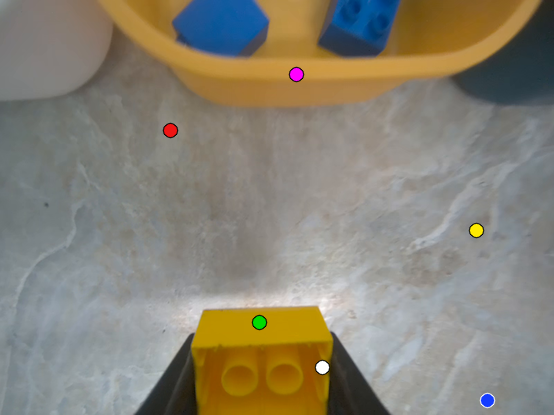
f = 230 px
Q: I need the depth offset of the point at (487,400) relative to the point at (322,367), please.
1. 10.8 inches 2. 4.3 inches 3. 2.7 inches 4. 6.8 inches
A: 2.
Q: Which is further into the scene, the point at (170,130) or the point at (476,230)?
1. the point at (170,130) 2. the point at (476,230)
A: 2.
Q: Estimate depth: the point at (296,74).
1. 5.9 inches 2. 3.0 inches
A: 2.
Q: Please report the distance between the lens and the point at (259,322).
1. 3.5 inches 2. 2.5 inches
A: 1.
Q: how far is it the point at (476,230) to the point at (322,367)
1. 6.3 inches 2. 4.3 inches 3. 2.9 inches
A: 1.
